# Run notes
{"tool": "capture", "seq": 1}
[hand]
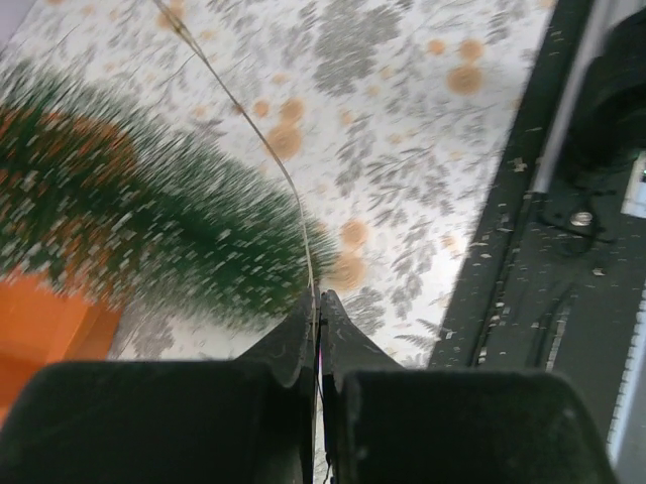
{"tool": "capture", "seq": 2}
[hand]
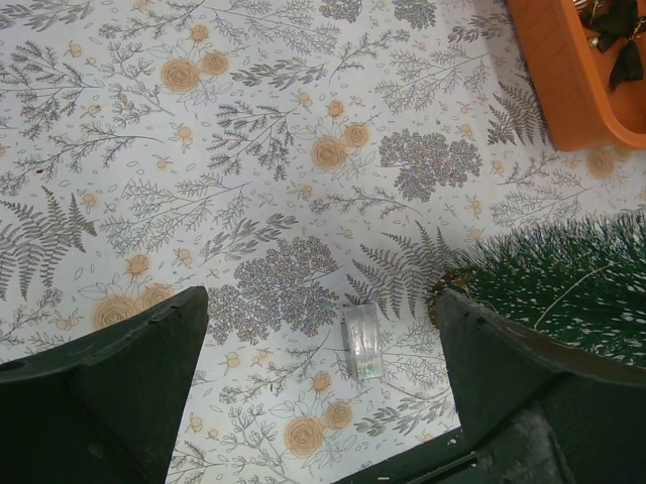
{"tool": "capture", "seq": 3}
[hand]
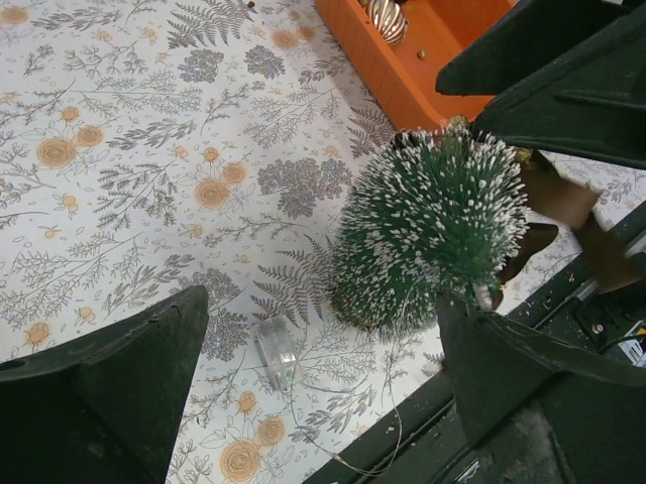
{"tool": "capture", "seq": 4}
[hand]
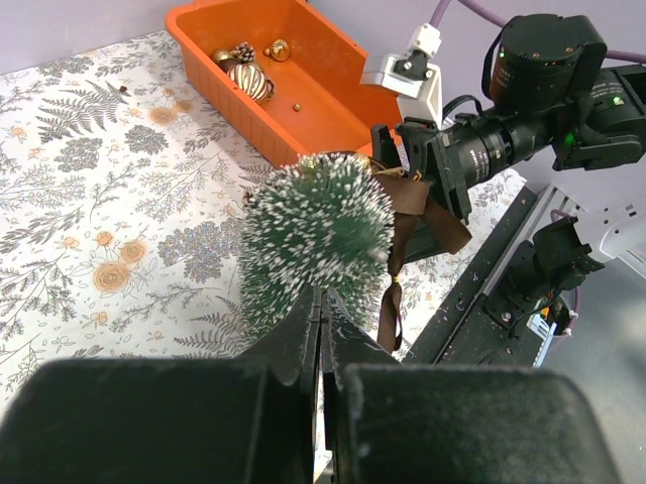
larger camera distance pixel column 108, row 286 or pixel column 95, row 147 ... pixel column 95, row 147
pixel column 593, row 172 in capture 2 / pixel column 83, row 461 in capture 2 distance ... 0.606 m
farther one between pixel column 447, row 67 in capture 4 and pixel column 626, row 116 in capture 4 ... pixel column 447, row 67 in capture 4
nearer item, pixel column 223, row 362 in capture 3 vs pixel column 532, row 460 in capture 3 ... pixel column 532, row 460 in capture 3
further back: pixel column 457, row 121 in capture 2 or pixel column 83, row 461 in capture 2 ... pixel column 457, row 121 in capture 2
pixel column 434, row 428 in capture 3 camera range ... 0.461 m
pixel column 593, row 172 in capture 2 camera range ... 0.510 m
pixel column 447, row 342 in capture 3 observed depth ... 0.135 m
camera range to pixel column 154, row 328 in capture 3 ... 0.103 m
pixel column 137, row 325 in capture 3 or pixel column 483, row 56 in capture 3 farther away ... pixel column 483, row 56 in capture 3
